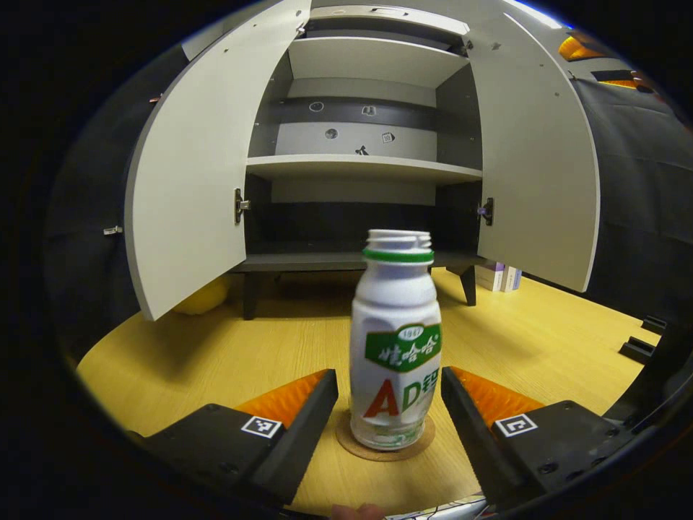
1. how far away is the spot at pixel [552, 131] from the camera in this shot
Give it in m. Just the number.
0.185
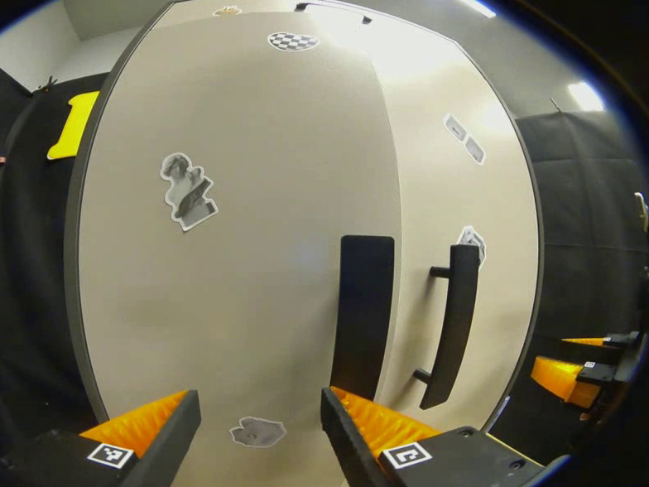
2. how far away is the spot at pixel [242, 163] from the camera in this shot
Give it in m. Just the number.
0.176
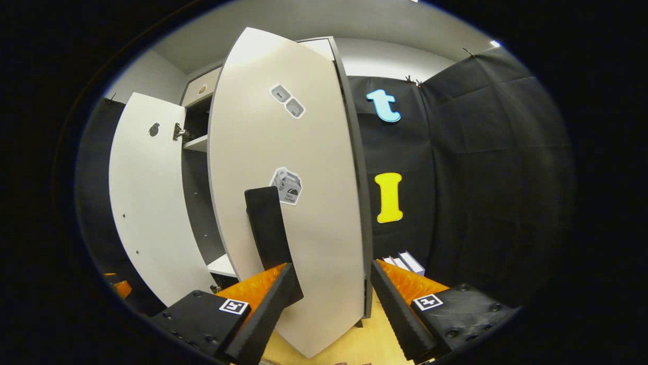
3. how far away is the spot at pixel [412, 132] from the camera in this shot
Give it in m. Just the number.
0.910
